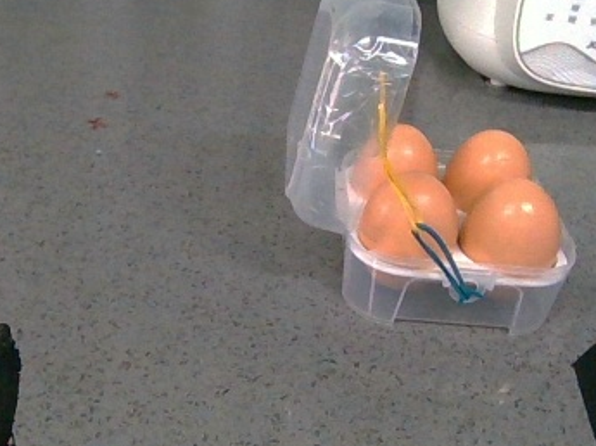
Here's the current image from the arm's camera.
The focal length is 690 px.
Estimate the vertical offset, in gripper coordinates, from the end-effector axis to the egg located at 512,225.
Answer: 8.4 centimetres down
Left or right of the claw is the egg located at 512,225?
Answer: right
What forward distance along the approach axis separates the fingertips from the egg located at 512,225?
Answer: approx. 17.1 centimetres
